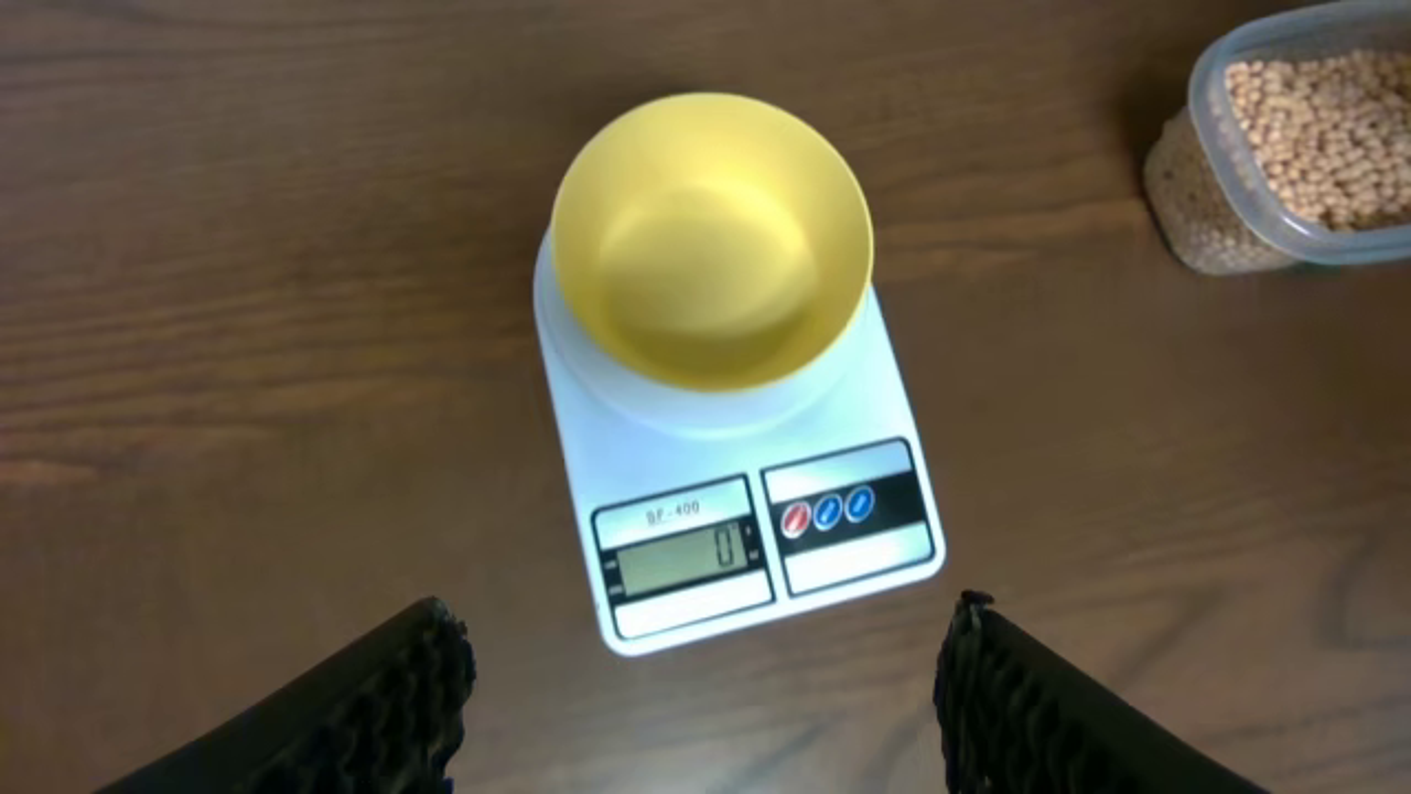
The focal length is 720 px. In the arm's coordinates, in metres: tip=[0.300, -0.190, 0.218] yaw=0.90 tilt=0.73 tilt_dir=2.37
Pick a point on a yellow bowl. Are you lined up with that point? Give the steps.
Yellow bowl: pixel (713, 223)
Where the gripper would land, going straight down: (657, 612)
Gap right in the picture ≈ 0.018 m
Gap up in the picture ≈ 0.161 m
Picture right, in the arm's axes = (cos(yaw), sin(yaw)) = (cos(0.90), sin(0.90)) = (0.622, 0.783)
Picture up, in the arm's axes = (-sin(yaw), cos(yaw)) = (-0.783, 0.622)
Move = gap right × picture right + gap up × picture up = 0.018 × (0.622, 0.783) + 0.161 × (-0.783, 0.622) = (-0.115, 0.114) m
Target = tip + move = (0.300, -0.190) + (-0.115, 0.114) = (0.185, -0.076) m
Distance to move = √((-0.115)² + 0.114²) = 0.162 m
Lined up (within 0.02 m)? 0.162 ≥ 0.02, so no
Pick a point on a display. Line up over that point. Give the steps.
Display: pixel (693, 554)
Where the gripper would land, going straight down: (657, 612)
Gap right in the picture ≈ 0.015 m
Gap up in the picture ≈ 0.023 m
Picture right, in the arm's axes = (cos(yaw), sin(yaw)) = (cos(0.90), sin(0.90)) = (0.622, 0.783)
Picture up, in the arm's axes = (-sin(yaw), cos(yaw)) = (-0.783, 0.622)
Move = gap right × picture right + gap up × picture up = 0.015 × (0.622, 0.783) + 0.023 × (-0.783, 0.622) = (-0.009, 0.026) m
Target = tip + move = (0.300, -0.190) + (-0.009, 0.026) = (0.291, -0.164) m
Distance to move = √((-0.009)² + 0.026²) = 0.028 m
Lined up before the move (within 0.02 m)? 0.028 ≥ 0.02, so no
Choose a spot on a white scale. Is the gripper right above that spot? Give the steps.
White scale: pixel (757, 517)
Where the gripper would land, going straight down: (657, 612)
Gap right in the picture ≈ 0.042 m
Gap up in the picture ≈ 0.039 m
Picture right, in the arm's axes = (cos(yaw), sin(yaw)) = (cos(0.90), sin(0.90)) = (0.622, 0.783)
Picture up, in the arm's axes = (-sin(yaw), cos(yaw)) = (-0.783, 0.622)
Move = gap right × picture right + gap up × picture up = 0.042 × (0.622, 0.783) + 0.039 × (-0.783, 0.622) = (-0.004, 0.057) m
Target = tip + move = (0.300, -0.190) + (-0.004, 0.057) = (0.296, -0.133) m
Distance to move = √((-0.004)² + 0.057²) = 0.057 m
Lined up (within 0.02 m)? 0.057 ≥ 0.02, so no
